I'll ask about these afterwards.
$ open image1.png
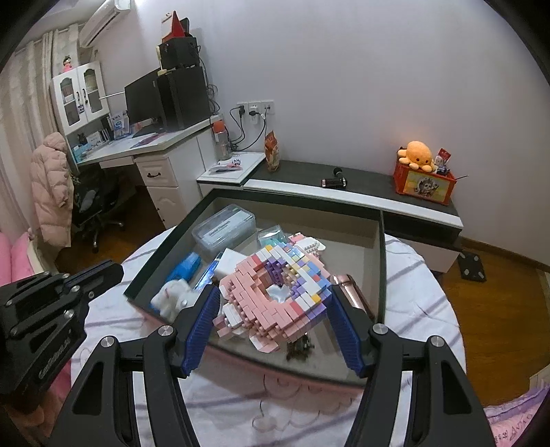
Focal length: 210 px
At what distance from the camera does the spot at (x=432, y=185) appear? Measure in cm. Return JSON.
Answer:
{"value_cm": 81.8}
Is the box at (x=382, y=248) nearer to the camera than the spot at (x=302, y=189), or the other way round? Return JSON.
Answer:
{"value": "box at (x=382, y=248)"}
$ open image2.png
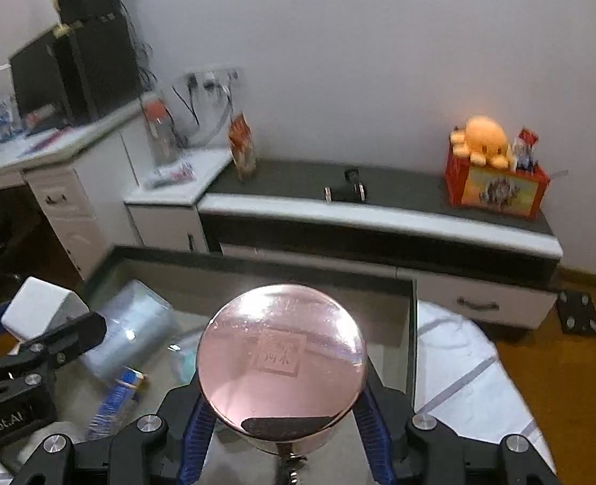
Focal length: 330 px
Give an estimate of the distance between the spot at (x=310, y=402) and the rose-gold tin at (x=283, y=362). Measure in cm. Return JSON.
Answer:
{"value_cm": 1.3}
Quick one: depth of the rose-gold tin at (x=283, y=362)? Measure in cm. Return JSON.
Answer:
{"value_cm": 8.3}
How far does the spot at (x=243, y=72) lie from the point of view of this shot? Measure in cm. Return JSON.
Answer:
{"value_cm": 107.8}
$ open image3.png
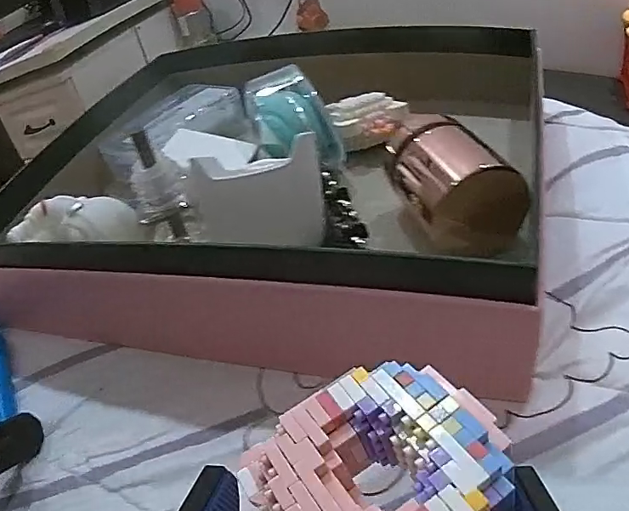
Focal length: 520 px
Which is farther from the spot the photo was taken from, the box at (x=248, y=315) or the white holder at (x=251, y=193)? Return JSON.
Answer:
{"value": "white holder"}
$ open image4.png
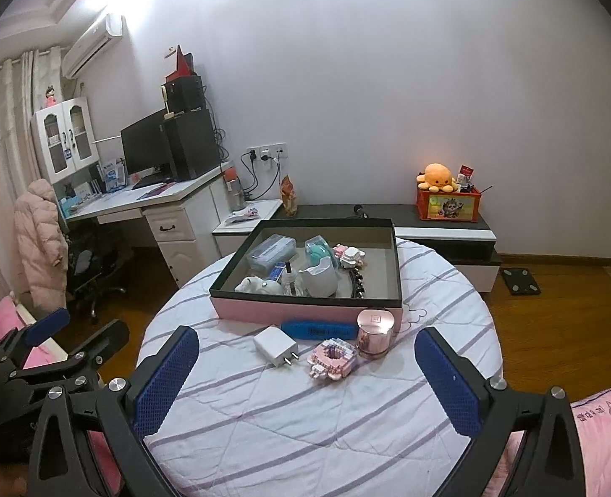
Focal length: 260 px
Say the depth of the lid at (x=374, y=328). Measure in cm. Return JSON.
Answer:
{"value_cm": 28.3}
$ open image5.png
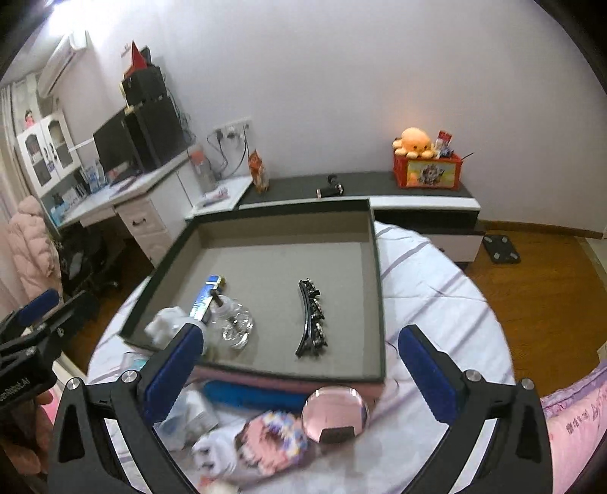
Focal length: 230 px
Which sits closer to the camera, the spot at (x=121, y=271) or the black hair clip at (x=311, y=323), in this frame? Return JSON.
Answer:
{"value": "black hair clip at (x=311, y=323)"}
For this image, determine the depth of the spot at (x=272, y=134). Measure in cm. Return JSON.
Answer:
{"value_cm": 113.2}
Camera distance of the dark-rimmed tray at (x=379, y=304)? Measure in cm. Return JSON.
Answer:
{"value_cm": 18.8}
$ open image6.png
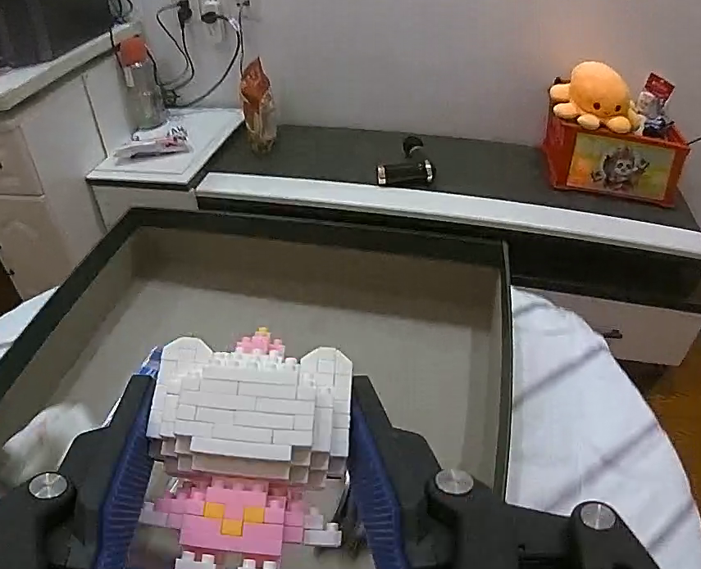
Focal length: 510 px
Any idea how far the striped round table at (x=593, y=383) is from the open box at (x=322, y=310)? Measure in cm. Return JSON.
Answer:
{"value_cm": 19.3}
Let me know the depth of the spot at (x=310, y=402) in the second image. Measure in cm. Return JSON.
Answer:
{"value_cm": 7.6}
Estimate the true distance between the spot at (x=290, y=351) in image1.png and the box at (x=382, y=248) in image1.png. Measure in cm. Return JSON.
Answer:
{"value_cm": 16.0}
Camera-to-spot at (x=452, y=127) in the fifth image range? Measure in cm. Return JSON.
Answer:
{"value_cm": 89.4}
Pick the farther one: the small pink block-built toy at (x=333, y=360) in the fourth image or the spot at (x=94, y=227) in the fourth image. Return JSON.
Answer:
{"value": "spot at (x=94, y=227) in the fourth image"}
